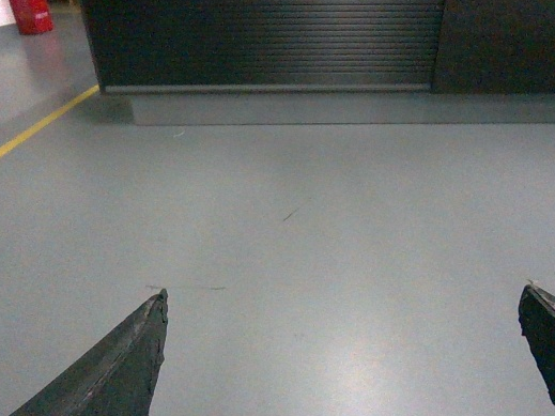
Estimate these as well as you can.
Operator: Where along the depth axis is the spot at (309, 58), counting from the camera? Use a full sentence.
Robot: The z-distance from the camera to the spot at (309, 58) is 153.7 cm.
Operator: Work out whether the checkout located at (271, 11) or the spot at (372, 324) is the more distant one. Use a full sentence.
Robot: Of the pair the checkout located at (271, 11) and the spot at (372, 324), the one farther out is the checkout located at (271, 11).
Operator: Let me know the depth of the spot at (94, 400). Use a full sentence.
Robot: The camera sees the spot at (94, 400) at a depth of 7.2 cm.
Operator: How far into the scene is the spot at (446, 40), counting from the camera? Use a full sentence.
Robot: In this image, the depth of the spot at (446, 40) is roughly 146.9 cm.
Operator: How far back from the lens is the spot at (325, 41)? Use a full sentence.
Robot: The depth of the spot at (325, 41) is 150.7 cm.
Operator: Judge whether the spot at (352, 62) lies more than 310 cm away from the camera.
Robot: no
